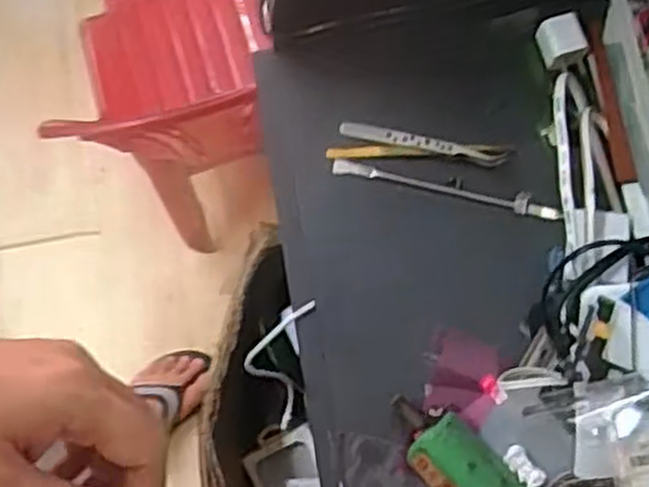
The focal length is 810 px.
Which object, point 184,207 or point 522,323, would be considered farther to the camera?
point 184,207

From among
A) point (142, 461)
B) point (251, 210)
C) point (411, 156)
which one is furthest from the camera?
point (251, 210)

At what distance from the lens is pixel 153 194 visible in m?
1.34

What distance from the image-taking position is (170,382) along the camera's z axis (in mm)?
1285

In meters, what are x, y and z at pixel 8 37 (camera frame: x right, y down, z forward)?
(-0.572, -0.373, 1.481)

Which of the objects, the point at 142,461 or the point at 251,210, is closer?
the point at 142,461

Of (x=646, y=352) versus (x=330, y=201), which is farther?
(x=330, y=201)

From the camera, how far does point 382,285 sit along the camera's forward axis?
570 mm

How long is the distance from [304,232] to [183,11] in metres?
0.65

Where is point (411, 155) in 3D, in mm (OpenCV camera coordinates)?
(61, -62, 565)

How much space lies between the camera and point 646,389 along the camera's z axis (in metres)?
0.47

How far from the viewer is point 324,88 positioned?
0.57 meters

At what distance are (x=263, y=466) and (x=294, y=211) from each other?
65.8 cm

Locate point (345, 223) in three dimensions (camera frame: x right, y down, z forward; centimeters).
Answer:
(1.5, -1.4, 57.8)

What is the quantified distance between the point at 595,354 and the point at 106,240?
103.5cm

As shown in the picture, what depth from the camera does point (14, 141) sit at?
1.41 m

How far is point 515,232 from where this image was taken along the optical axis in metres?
0.56

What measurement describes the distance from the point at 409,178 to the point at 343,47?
0.10 m

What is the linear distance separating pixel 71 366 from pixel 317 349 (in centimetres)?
25.0

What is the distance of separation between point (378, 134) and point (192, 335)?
865mm

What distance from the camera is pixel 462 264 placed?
21.98 inches

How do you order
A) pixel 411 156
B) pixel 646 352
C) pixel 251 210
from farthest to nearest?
pixel 251 210 → pixel 411 156 → pixel 646 352

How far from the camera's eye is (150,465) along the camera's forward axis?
358 mm
